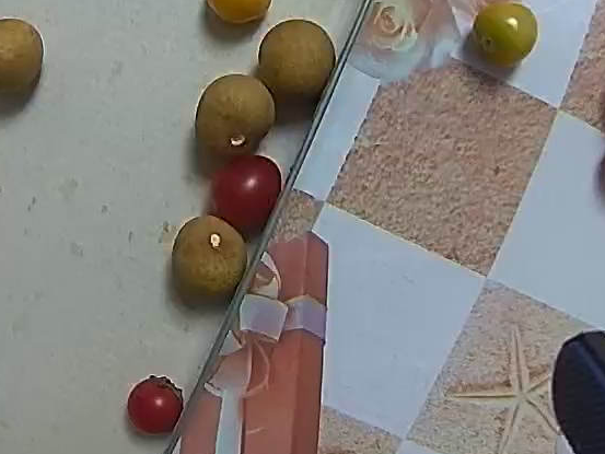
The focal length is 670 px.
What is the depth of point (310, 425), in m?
0.23
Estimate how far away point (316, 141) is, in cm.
23.6
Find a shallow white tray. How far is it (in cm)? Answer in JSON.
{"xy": [39, 244], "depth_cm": 23.5}
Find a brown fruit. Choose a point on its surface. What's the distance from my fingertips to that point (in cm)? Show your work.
Where the fingertips would meet: pixel (275, 334), depth ≈ 12.9 cm
Brown fruit: pixel (294, 61), depth ≈ 21.1 cm
Ahead = object depth − fingertip depth = 21.1 − 12.9 = 8.2 cm
Right of the fingertips ≈ 0.7 cm
Down from the fingertips ≈ -6.4 cm
Straight-line distance = √(ahead² + right² + down²) = √(8.2² + 0.7² + (-6.4)²) = 10.4 cm
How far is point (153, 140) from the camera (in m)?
0.23
